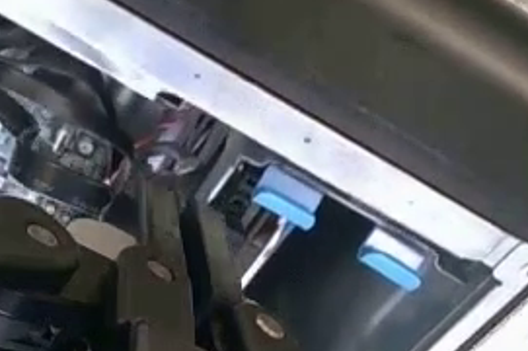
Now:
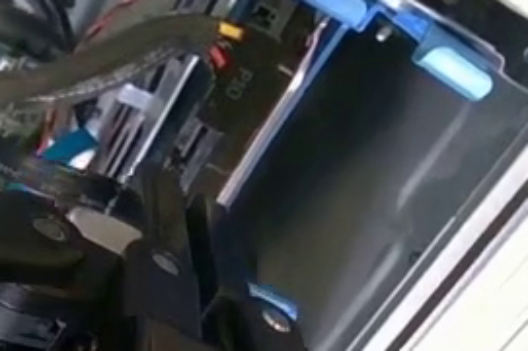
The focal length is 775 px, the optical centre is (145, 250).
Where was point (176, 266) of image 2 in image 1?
on the gripper
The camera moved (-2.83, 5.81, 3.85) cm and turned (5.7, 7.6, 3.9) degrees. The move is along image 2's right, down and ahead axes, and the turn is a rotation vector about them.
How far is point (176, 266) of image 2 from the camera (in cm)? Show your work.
Match in image 1: it moves with the camera, so can't triangulate
Depth ≈ 12.2 cm
